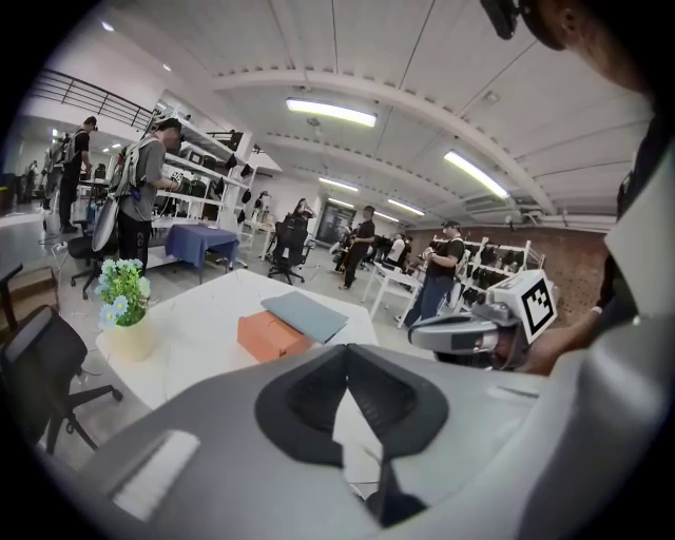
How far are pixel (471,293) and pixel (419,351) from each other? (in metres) 1.74 m
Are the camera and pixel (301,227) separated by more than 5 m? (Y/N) N
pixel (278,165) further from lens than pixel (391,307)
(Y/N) Y
